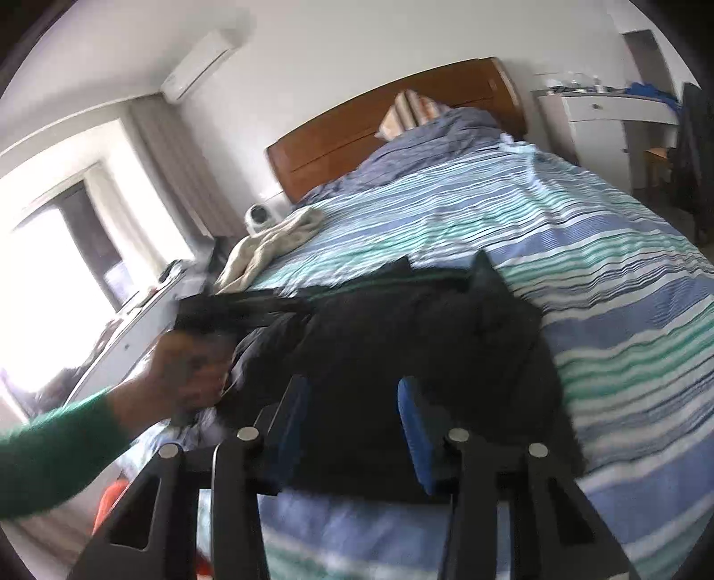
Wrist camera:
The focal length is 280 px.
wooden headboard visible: Yes
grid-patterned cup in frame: No
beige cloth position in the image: <267, 246>
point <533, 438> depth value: 13.3cm
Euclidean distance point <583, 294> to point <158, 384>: 48.1cm
